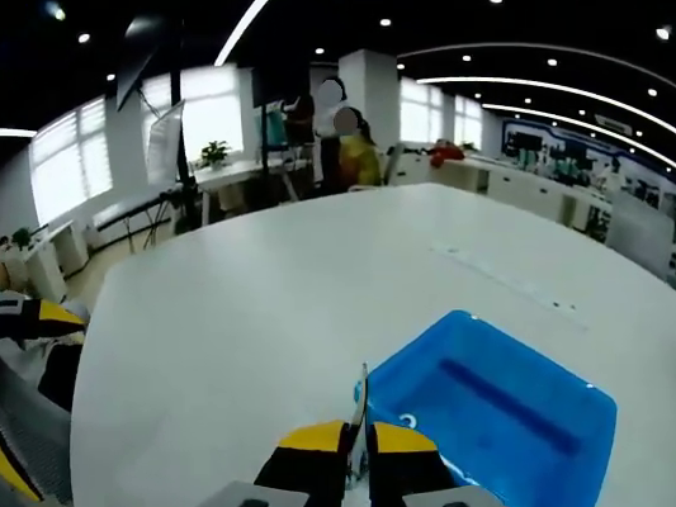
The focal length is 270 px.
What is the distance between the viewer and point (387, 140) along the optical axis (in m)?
4.018

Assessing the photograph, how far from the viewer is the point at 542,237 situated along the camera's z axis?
52.5 centimetres

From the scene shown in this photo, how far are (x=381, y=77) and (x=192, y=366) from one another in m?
4.347

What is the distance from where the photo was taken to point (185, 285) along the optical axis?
36.5 cm

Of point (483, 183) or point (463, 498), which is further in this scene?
point (483, 183)

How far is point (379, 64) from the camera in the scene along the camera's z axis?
10.864ft

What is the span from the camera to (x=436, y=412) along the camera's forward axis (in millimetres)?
168

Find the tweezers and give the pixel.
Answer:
[359,406]

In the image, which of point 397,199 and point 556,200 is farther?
point 556,200

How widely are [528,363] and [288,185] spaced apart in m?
2.231

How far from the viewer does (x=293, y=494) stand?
44 millimetres

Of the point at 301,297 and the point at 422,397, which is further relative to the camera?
the point at 301,297

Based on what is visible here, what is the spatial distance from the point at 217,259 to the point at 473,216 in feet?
2.014

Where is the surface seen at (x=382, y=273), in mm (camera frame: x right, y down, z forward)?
(62, 27, 374)

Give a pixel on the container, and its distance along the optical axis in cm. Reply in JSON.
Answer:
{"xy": [505, 412], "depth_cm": 15.5}

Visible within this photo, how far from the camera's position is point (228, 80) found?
355.0 cm

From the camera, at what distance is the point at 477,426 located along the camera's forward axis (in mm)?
150

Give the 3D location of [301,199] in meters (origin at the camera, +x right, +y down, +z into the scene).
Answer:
(-0.317, -0.467, 2.267)

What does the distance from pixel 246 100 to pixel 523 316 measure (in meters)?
4.905
